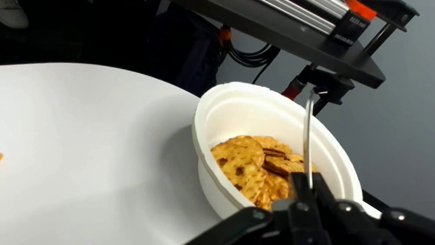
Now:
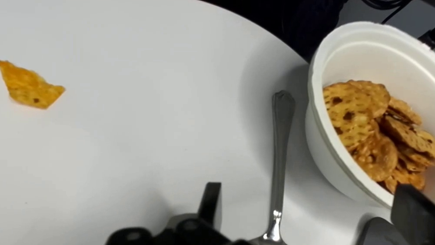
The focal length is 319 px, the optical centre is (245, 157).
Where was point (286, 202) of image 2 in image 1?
hidden
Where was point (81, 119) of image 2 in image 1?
[25, 181]
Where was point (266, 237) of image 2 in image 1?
out of view
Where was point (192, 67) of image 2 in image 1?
[122, 122]
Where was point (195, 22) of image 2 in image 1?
[115, 85]
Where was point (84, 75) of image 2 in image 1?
[20, 141]
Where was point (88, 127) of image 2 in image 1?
[35, 187]
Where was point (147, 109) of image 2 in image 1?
[90, 163]
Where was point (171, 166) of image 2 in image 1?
[125, 208]
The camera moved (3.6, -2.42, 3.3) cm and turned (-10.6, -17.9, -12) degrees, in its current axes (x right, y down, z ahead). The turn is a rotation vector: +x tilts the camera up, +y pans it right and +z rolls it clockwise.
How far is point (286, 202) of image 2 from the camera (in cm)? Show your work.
In image 1: hidden, so can't triangulate
Estimated depth: about 22.7 cm
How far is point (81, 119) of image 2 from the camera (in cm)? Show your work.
In image 1: (25, 181)
Lens distortion: small
Without the rotation = (25, 181) rotated by (10.6, 17.9, 12) degrees = (153, 92)
Shift in x = 153 - 81 = 72 px
Pixels from centre = 153 - 245 = -92 px
Depth = (focal length * move right - pixels from centre * move ahead) / shift = (319 * 3.6 - (-92) * 3.3) / 72 = (1148.4 - (-303.6)) / 72 = 1452 / 72 = 20.2 cm
